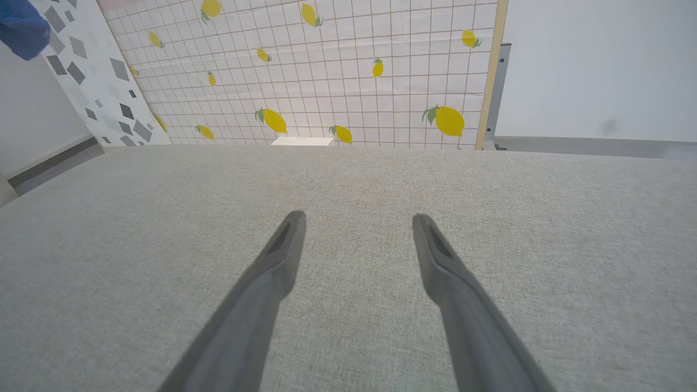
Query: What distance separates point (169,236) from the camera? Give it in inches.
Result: Point (169,236) sits about 9.4 in away.
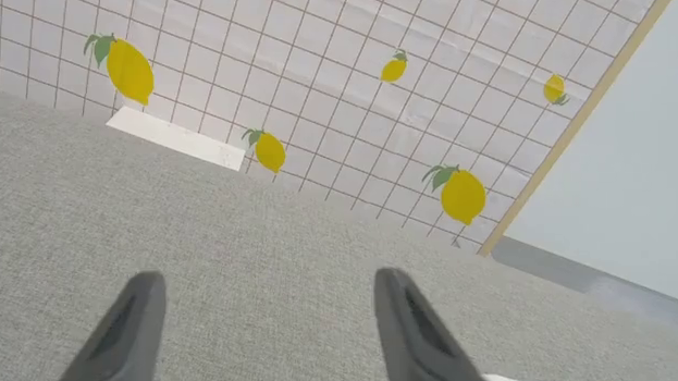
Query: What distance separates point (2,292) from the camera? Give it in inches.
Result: Point (2,292) sits about 7.9 in away.
